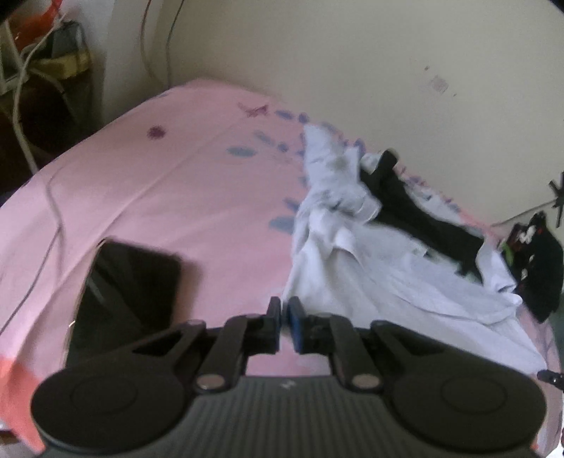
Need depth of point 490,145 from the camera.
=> Roughly 41.7 cm.
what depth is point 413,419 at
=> I'd estimate 4.2 cm.
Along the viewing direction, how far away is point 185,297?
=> Approximately 18.6 cm.
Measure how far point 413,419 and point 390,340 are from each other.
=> My estimate is 3.6 cm.
